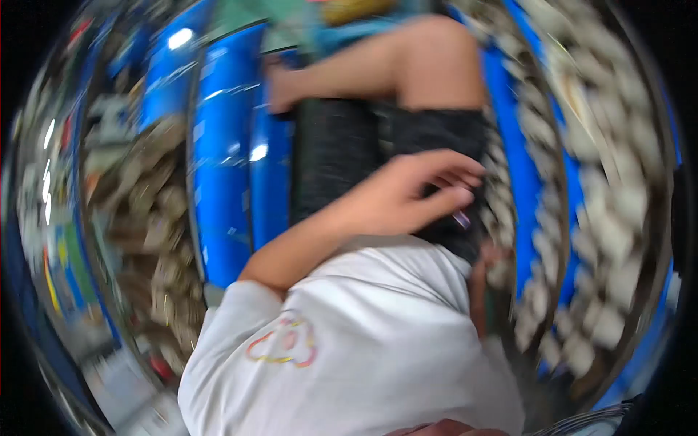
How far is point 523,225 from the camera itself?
0.511 metres

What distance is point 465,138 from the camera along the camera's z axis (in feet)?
0.976

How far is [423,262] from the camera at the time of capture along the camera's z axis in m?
0.320

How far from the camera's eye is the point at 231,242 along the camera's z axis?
895 mm

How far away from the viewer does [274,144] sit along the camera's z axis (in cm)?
106.8

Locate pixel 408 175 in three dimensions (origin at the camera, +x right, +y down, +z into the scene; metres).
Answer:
(0.062, -0.046, 0.216)

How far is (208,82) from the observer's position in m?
0.692

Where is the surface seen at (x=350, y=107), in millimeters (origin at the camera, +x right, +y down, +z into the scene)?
(7, -247, 441)

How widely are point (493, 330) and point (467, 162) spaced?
1182 mm

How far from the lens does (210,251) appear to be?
0.901 metres

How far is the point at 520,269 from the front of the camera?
0.538 metres

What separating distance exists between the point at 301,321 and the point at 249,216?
0.614 m

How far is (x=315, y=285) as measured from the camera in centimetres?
28.5

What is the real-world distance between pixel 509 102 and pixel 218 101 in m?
1.001

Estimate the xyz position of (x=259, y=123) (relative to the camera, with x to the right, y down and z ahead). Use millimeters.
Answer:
(-301, -337, 670)
